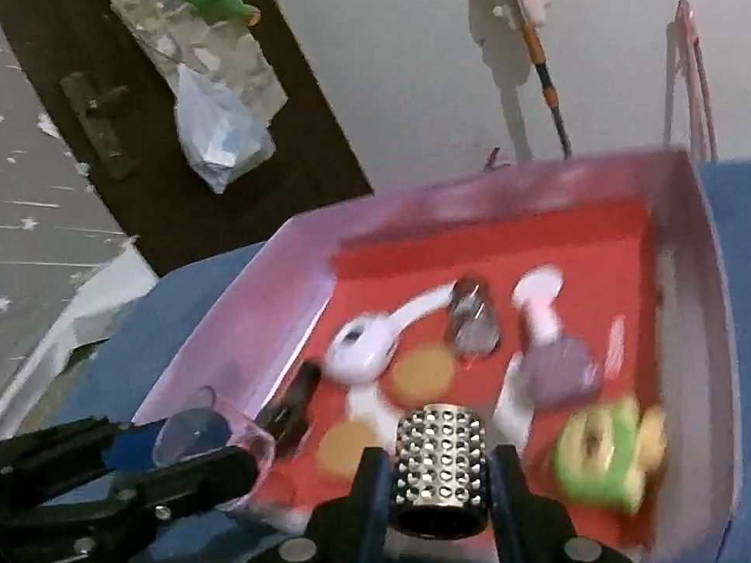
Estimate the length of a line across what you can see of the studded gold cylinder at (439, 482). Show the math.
Actual size ≈ 3.7 cm
Endpoints: (439, 403), (439, 539)
Size in the image = 539 − 403 = 136 px
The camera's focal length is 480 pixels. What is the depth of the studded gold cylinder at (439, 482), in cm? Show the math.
Distance from the camera = focal length × actual size / size in the image = 480 × 3.7 / 136 = 13.1 cm
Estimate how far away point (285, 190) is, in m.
1.213
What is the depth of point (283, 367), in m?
0.353
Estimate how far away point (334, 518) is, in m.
0.088
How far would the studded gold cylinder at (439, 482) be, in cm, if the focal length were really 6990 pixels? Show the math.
Distance from the camera = focal length × actual size / size in the image = 6990 × 3.7 / 136 = 190.2 cm
